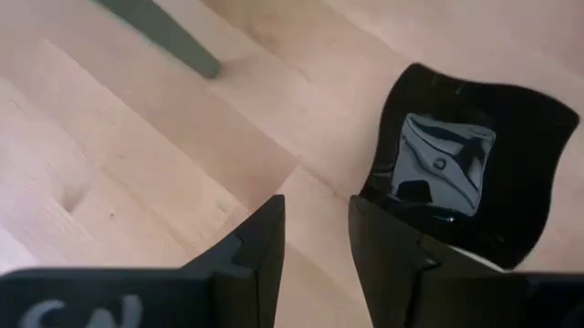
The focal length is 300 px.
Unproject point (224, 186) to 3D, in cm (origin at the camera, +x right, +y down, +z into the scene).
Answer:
(-4.7, 1.6, 20.9)

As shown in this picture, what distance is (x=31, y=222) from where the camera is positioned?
0.234 meters

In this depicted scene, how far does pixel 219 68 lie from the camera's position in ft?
0.689

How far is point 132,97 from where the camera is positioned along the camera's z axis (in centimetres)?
22.1

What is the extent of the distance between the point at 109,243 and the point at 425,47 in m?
0.262

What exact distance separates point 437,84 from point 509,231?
0.091m

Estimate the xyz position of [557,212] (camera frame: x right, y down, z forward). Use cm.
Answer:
(15.2, 2.8, 16.7)

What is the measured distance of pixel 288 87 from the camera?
0.202m

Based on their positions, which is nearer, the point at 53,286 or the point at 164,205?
the point at 53,286

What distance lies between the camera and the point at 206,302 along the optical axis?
0.116ft

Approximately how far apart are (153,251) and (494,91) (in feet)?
0.799

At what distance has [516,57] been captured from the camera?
0.174 m

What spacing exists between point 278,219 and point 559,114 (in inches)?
6.58

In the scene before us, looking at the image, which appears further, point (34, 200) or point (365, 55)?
point (34, 200)

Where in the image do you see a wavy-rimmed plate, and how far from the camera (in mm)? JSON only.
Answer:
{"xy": [465, 173], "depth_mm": 167}

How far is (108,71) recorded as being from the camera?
0.225m

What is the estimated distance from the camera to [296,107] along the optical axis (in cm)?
20.0

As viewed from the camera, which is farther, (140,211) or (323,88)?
(140,211)
